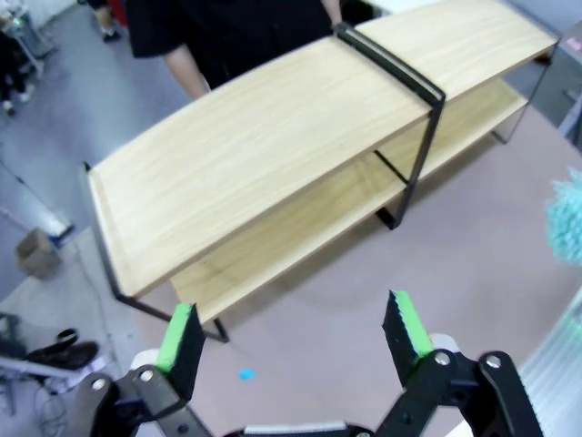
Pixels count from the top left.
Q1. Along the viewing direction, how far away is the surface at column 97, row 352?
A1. about 143.4 centimetres

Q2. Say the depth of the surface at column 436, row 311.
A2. about 57.6 centimetres

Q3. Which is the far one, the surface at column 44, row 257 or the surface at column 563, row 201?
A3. the surface at column 44, row 257

